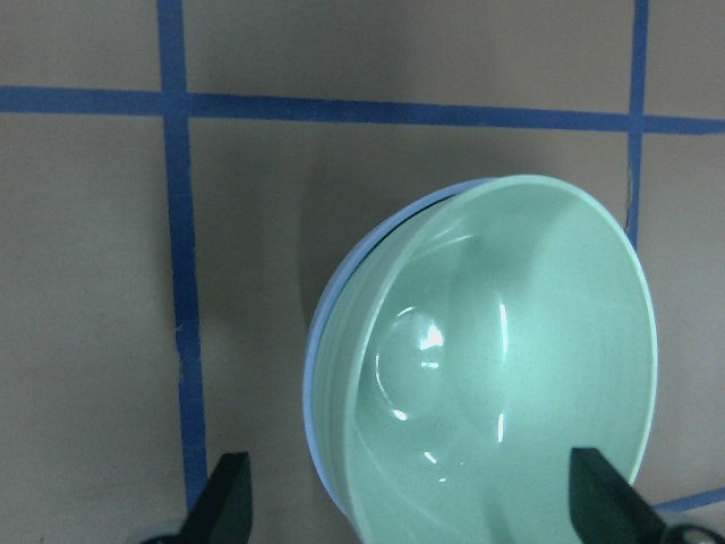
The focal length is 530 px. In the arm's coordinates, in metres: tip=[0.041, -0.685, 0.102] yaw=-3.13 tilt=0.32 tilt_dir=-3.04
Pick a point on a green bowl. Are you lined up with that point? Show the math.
Green bowl: pixel (487, 346)
Spot straight below the gripper: (329, 377)
Gap right in the image ≈ 0.079 m
Gap up in the image ≈ 0.011 m
Image right, in the arm's axes = (cos(yaw), sin(yaw)) = (cos(-3.13), sin(-3.13)) = (-1.000, -0.012)
Image up, in the arm's axes = (-sin(yaw), cos(yaw)) = (0.012, -1.000)
Move = gap right * image right + gap up * image up = 0.079 * (-1.000, -0.012) + 0.011 * (0.012, -1.000) = (-0.079, -0.012) m
Goal = tip + move = (0.041, -0.685) + (-0.079, -0.012) = (-0.038, -0.697) m
Distance to move = sqrt((-0.079)^2 + (-0.012)^2) = 0.080 m
Lined up (within 0.02 m)? 0.080 >= 0.02, so no
